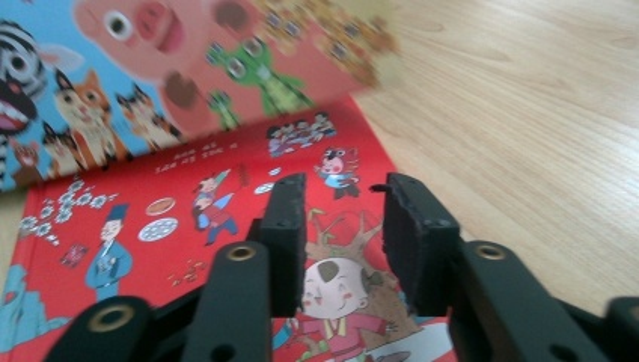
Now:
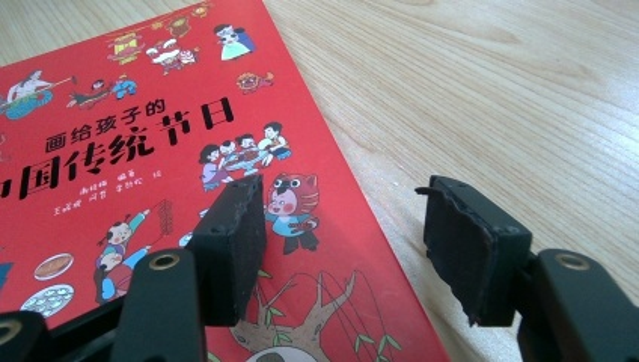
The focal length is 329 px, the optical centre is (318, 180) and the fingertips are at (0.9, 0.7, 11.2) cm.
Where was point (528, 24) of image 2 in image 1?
[517, 47]
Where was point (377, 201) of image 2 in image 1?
[402, 168]
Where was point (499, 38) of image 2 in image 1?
[495, 57]
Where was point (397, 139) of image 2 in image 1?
[415, 128]
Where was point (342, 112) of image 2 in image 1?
[373, 108]
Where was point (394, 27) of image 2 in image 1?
[412, 47]
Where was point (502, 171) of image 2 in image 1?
[496, 151]
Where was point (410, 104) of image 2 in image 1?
[425, 103]
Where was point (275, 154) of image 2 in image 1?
[324, 133]
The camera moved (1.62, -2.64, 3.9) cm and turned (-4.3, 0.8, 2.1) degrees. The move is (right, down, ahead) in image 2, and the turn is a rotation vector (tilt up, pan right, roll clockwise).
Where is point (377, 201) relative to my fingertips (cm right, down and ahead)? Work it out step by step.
Match in image 1: (402, 168)
Lens distortion: small
With the camera's turn undone = (402, 168) rotated by (4.3, -0.8, -2.1) degrees = (397, 140)
Disparity in y = 140 - 201 = -61 px
Pixels from centre = 140 - 180 = -40 px
Depth = (focal length · move down - pixels from centre · move ahead) / disparity = (329 · (-2.64) - (-40) · 3.9) / (-61) = (-868.56 - (-156)) / (-61) = -712.56 / (-61) = 11.7 cm
Right of the camera = (x - centre x) · depth / focal length = (377 - 318) · 11.7 / 329 = 2.1 cm
Down from the camera = (y - centre y) · depth / focal length = (201 - 180) · 11.7 / 329 = 0.7 cm
Offset = (right, down, depth) - fingertips = (2.1, 0.7, 11.7) - (0.9, 0.7, 11.2) = (1.2, 0.0, 0.5) cm
Is that point where the fingertips would close? yes
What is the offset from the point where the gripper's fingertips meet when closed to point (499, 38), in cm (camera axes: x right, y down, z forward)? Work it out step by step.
Match in image 1: (495, 57)
Lens distortion: small
With the camera's turn undone = (495, 57) rotated by (4.3, -0.8, -2.1) degrees = (490, 22)
Disparity in y = 22 - 38 = -16 px
Pixels from centre = 22 - 180 = -158 px
Depth = (focal length · move down - pixels from centre · move ahead) / disparity = (329 · (-2.64) - (-158) · 3.9) / (-16) = (-868.56 - (-616.2)) / (-16) = -252.36 / (-16) = 15.8 cm
Right of the camera = (x - centre x) · depth / focal length = (499 - 318) · 15.8 / 329 = 8.7 cm
Down from the camera = (y - centre y) · depth / focal length = (38 - 180) · 15.8 / 329 = -6.8 cm
Offset = (right, down, depth) - fingertips = (8.7, -6.8, 15.8) - (0.9, 0.7, 11.2) = (7.8, -7.5, 4.6) cm
Is that point where the fingertips would close? no
